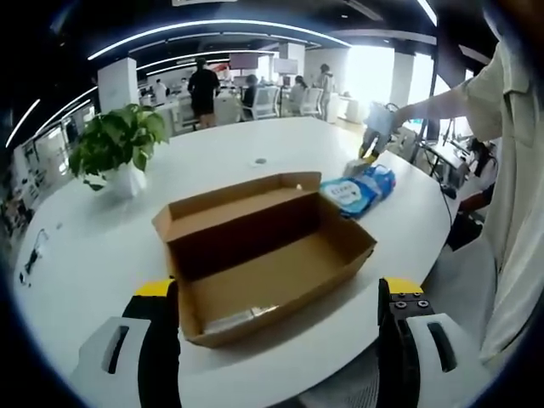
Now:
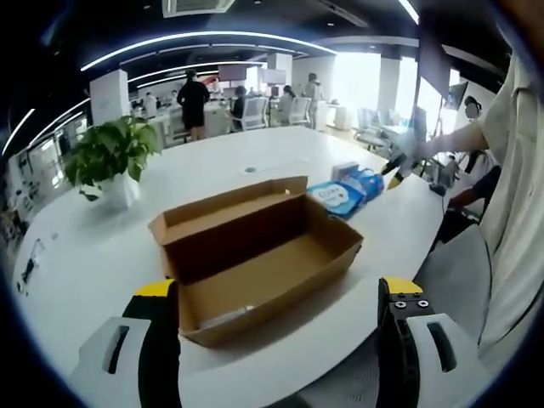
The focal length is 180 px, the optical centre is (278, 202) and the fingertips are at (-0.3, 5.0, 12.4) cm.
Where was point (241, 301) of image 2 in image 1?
[248, 302]
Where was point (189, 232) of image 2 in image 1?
[195, 228]
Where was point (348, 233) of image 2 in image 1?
[360, 235]
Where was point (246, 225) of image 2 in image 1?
[255, 222]
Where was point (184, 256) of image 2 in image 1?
[189, 253]
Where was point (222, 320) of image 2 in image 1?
[226, 323]
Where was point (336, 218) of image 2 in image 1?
[348, 217]
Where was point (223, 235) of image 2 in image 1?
[231, 233]
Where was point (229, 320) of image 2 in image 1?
[236, 327]
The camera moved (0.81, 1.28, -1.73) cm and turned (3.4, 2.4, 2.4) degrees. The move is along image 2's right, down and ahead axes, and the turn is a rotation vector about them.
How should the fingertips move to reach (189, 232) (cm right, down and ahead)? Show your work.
Same point in image 1: (195, 228)
Lens distortion: small
Without the rotation = (195, 228) rotated by (-3.4, -2.4, -2.4) degrees = (186, 243)
Parallax in y = 243 - 232 = 11 px
Pixels from centre = 243 - 202 = 41 px
Depth = (focal length * move down - pixels from centre * move ahead) / parallax = (180 * 1.28 - 41 * (-1.73)) / 11 = (230.4 - (-70.93)) / 11 = 301.33 / 11 = 27.4 cm
Right of the camera ≈ -15.2 cm
Down from the camera ≈ 5.1 cm
From the fingertips = (right, down, depth) - fingertips = (-15.2, 5.1, 27.4) - (-0.3, 5.0, 12.4) = (-14.9, 0.1, 15.0) cm
Between the fingers? no
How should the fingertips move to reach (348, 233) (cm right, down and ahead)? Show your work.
Same point in image 1: (360, 235)
Lens distortion: small
Without the rotation = (360, 235) rotated by (-3.4, -2.4, -2.4) degrees = (353, 242)
Parallax in y = 242 - 233 = 9 px, too small to triangulate
Depth ≈ 28.8 cm
Right of the camera ≈ 11.8 cm
Down from the camera ≈ 5.3 cm
From the fingertips = (right, down, depth) - fingertips = (11.8, 5.3, 28.8) - (-0.3, 5.0, 12.4) = (12.1, 0.3, 16.4) cm
Between the fingers? no
